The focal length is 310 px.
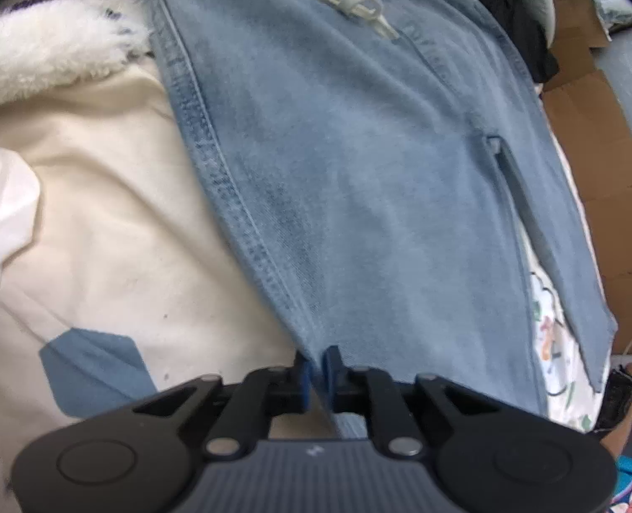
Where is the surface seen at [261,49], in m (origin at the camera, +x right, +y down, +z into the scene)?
(-0.030, -0.122, 0.154)

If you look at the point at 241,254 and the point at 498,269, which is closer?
the point at 241,254

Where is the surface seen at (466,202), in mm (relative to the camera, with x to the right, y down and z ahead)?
(128, -48, 248)

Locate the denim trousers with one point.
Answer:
(359,187)

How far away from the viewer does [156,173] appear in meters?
0.132

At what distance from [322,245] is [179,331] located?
0.084m

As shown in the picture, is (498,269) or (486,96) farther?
(486,96)

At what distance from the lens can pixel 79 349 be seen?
0.340 feet

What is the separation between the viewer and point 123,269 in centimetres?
12.2

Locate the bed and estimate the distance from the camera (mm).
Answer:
(107, 220), 122 mm

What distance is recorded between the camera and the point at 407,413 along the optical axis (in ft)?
0.239

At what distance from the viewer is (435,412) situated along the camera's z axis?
0.075 m

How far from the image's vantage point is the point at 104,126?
122 millimetres

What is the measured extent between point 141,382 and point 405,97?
259 millimetres

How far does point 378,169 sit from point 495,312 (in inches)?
6.43

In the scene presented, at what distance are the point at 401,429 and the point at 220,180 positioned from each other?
12.3 centimetres

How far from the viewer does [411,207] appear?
0.211 m

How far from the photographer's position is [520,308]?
26.6 cm

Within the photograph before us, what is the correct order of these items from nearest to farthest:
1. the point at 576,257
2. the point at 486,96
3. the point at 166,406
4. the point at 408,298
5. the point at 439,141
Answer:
the point at 166,406 → the point at 408,298 → the point at 439,141 → the point at 486,96 → the point at 576,257
